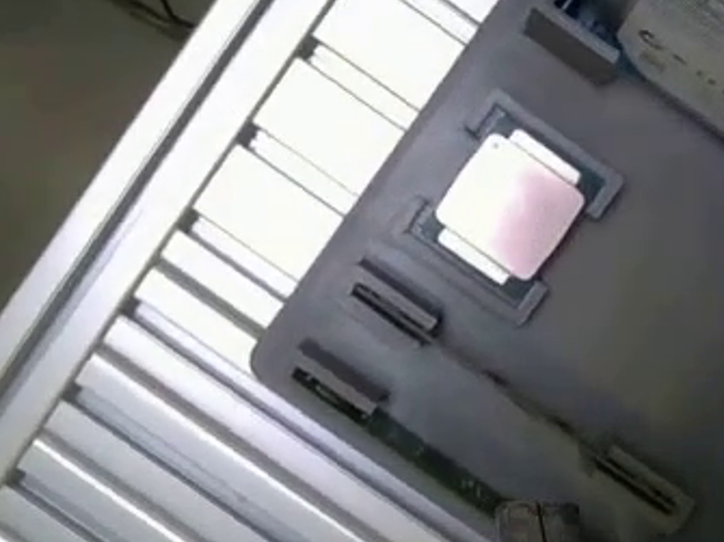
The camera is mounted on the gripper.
### depth from camera for the ram at pixel <441, 463>
Tell me briefly.
Looks like 0.314 metres.

### What's the length of the vector from the ram at pixel <441, 463> to point <705, 111>? Tell me briefly.
Approximately 0.158 metres.

### i need the depth for point <580, 182>
Tell me briefly.
Point <580, 182> sits about 0.295 metres away.

### Checking: how far is point <295, 437> from point <580, 182>? Tell me briefly.
Roughly 0.145 metres in a straight line.

### Quick check: how far is point <338, 206> from point <212, 396>? Tell me briefly.
approx 0.087 metres

### For the log: distance between point <161, 212> and point <502, 342>? Tell me briefly.
Straight line: 0.138 metres.

### depth from camera for point <295, 437>
Tell me briefly.
The camera is 0.333 metres from point <295, 437>.

### How far back from the lens is point <212, 396>? Tell me briefly.
Looks like 0.336 metres.

